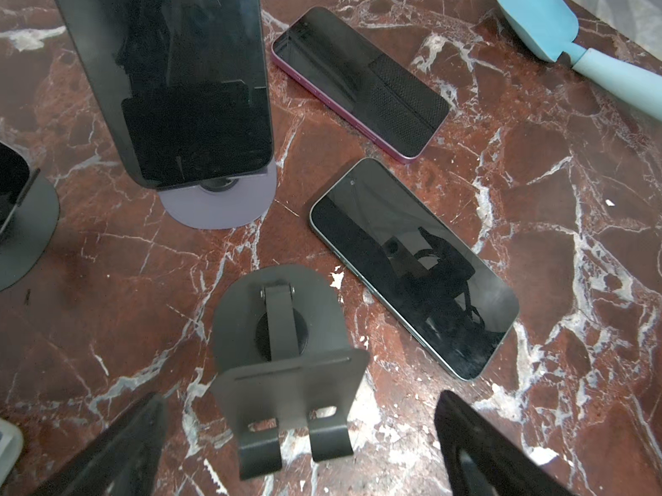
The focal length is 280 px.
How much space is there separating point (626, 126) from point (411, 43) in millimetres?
214

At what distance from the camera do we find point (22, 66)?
186mm

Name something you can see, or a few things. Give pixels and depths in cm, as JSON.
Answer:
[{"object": "purple stand", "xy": [218, 209], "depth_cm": 18.8}, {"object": "empty black phone stand", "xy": [283, 340], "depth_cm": 15.8}, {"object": "dark phone", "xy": [415, 266], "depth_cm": 20.2}]

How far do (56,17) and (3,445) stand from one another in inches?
11.18

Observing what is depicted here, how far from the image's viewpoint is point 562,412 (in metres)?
0.202

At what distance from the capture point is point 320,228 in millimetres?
193

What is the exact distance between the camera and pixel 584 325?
225 mm

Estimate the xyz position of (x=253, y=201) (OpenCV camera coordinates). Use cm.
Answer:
(-5.6, -3.1, 19.5)

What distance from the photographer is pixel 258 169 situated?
0.479 ft

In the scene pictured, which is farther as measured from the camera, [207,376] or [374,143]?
[374,143]

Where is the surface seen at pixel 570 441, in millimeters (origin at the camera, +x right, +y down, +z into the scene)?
(151, 115, 198)

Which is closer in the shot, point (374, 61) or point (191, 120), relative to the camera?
point (191, 120)

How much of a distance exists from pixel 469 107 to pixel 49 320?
345 mm

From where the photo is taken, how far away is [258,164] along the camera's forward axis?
14.4 centimetres

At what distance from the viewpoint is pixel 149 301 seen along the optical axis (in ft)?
0.539

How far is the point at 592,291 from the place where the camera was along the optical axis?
0.234 metres

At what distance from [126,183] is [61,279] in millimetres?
69

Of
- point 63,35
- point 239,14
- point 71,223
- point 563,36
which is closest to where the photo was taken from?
point 239,14
